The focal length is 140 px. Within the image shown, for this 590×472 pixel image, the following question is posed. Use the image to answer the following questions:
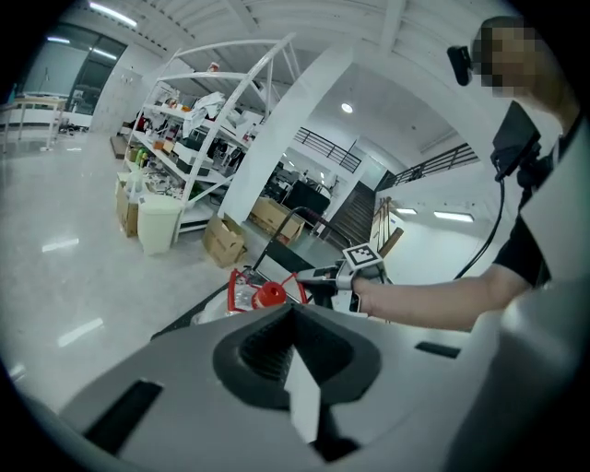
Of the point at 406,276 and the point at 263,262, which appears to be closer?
the point at 263,262

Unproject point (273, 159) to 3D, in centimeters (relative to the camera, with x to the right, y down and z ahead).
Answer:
(-20.3, -76.6, 129.4)

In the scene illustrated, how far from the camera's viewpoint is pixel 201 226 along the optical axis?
1294mm

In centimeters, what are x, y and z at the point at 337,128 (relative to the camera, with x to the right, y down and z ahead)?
(230.4, -558.0, 600.0)

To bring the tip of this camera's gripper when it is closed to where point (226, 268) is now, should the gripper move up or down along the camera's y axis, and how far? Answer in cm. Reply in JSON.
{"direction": "down", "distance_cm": 24.9}

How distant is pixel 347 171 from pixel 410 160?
10.965 feet

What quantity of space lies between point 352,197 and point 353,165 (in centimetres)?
463.9

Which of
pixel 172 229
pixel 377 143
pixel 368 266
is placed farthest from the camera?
pixel 377 143

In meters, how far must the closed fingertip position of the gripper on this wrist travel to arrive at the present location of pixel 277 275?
1.469

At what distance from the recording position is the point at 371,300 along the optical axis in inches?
8.12

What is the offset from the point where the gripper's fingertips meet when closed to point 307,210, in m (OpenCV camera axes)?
(0.090, -0.231, 0.856)

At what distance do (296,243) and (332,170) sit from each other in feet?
19.220

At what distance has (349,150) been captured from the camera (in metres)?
6.376

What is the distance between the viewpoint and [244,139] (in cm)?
116.0

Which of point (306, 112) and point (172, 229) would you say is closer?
point (172, 229)

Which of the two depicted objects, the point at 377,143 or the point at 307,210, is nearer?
the point at 307,210

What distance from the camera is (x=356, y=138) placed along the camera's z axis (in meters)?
6.153

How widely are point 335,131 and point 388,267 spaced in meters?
6.890

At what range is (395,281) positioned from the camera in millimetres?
3387

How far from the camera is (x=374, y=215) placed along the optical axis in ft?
15.184

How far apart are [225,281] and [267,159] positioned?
3.849 ft

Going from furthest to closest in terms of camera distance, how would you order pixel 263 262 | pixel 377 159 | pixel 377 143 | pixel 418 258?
pixel 377 159 → pixel 377 143 → pixel 418 258 → pixel 263 262

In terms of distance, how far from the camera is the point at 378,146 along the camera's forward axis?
5749mm

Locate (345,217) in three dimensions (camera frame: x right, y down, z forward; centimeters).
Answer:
(154.5, -55.8, 399.1)

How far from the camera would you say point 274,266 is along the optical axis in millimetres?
1606

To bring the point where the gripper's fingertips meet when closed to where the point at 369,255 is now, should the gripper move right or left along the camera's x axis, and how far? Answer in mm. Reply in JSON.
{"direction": "right", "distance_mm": 141}

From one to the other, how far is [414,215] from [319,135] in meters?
5.805
